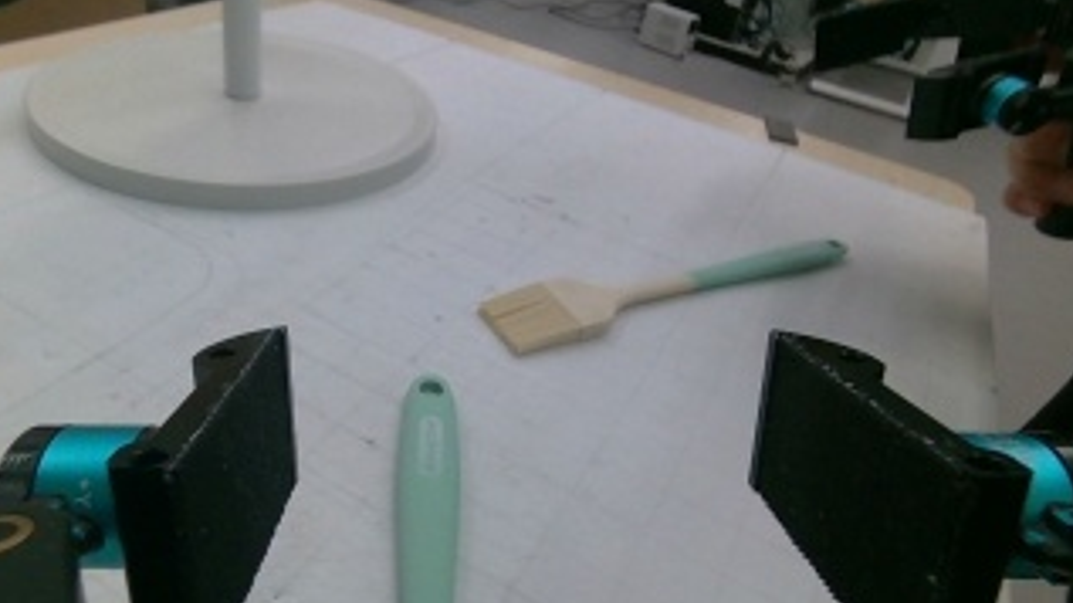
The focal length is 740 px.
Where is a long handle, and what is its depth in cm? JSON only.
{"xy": [424, 503], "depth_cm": 20.4}
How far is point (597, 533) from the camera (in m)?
0.210
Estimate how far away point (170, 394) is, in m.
0.230
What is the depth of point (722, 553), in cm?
21.0
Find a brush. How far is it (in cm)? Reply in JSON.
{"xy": [556, 313], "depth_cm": 28.2}
